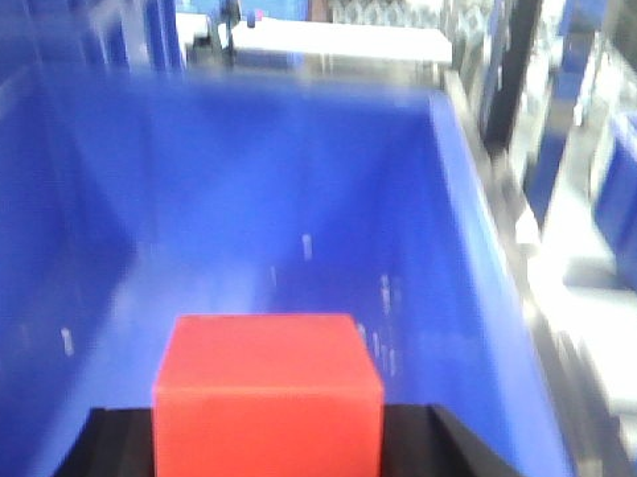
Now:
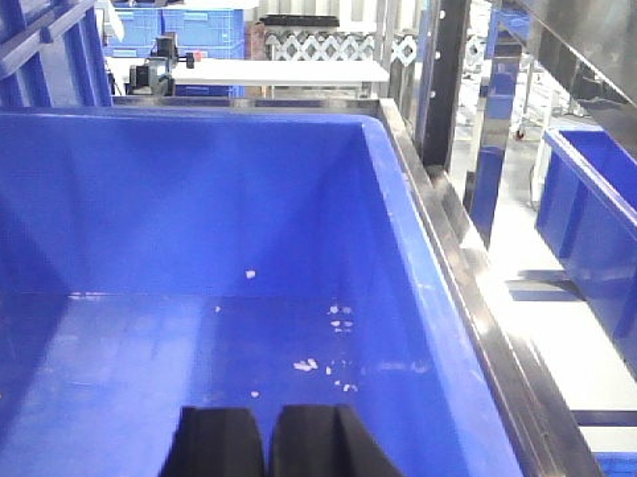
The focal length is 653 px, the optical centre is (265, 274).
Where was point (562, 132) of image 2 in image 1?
[629, 119]
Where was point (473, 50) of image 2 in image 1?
[543, 26]
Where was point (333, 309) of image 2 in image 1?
[383, 278]
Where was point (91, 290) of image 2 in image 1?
[156, 245]
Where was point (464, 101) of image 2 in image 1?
[530, 79]
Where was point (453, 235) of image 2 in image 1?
[509, 217]
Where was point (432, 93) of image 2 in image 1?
[499, 70]
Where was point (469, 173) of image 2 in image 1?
[529, 154]
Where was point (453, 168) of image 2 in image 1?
[514, 148]
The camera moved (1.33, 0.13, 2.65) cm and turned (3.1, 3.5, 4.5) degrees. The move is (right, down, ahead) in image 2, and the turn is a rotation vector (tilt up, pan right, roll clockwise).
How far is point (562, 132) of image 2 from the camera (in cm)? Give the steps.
Same point in image 1: (629, 119)
Lens distortion: small
Corrected for the turn = (629, 119) rotated by (-3.1, -3.5, -4.5) degrees = (563, 135)
Disparity in y = 135 - 132 = 3 px, too small to triangulate
Depth ≈ 103.5 cm
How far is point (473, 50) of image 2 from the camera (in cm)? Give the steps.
Same point in image 1: (543, 26)
Lens distortion: small
Corrected for the turn = (543, 26) rotated by (-3.1, -3.5, -4.5) degrees = (474, 52)
Disparity in y = 52 - 50 = 2 px, too small to triangulate
Depth ≈ 87.0 cm
